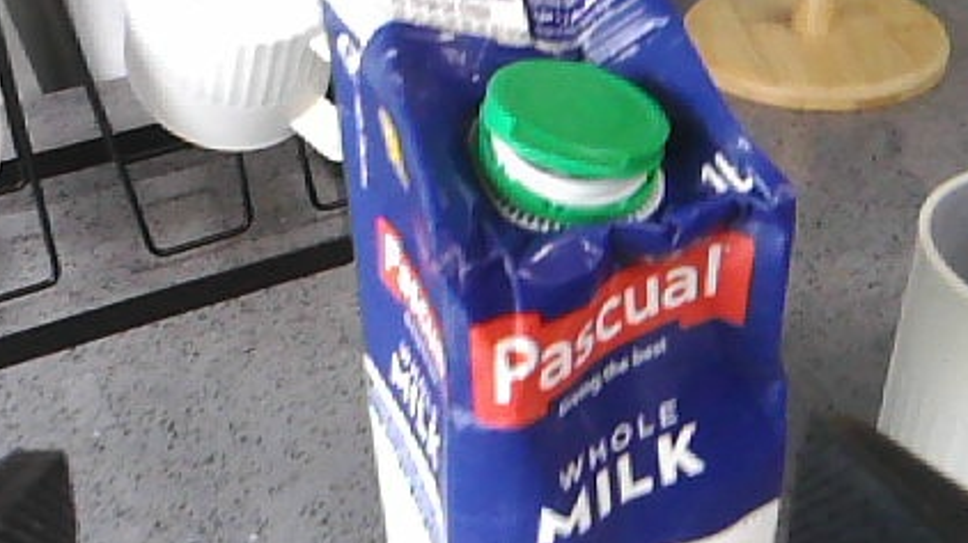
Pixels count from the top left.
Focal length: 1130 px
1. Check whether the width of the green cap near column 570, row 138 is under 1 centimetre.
no
